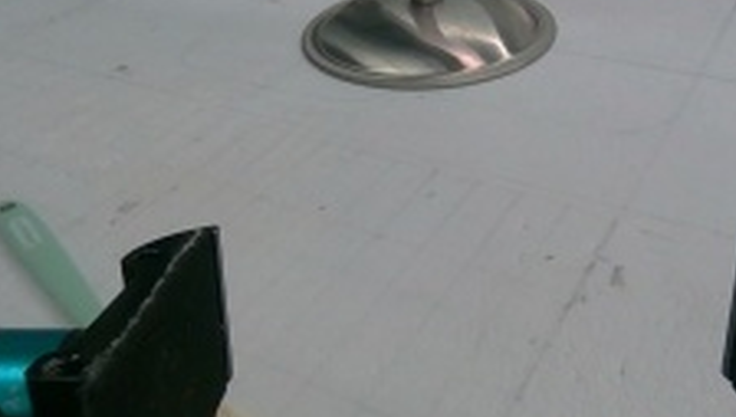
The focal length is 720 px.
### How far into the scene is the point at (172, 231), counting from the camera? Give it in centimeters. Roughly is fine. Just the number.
29

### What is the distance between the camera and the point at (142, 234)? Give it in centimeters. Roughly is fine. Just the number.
29

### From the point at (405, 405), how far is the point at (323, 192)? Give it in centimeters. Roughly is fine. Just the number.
12

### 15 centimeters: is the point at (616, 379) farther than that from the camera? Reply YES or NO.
YES.

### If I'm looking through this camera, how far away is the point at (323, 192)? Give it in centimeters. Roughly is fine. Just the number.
30

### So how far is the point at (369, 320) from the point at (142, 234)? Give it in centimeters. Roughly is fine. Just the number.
11

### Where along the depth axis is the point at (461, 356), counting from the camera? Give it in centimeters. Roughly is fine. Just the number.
22

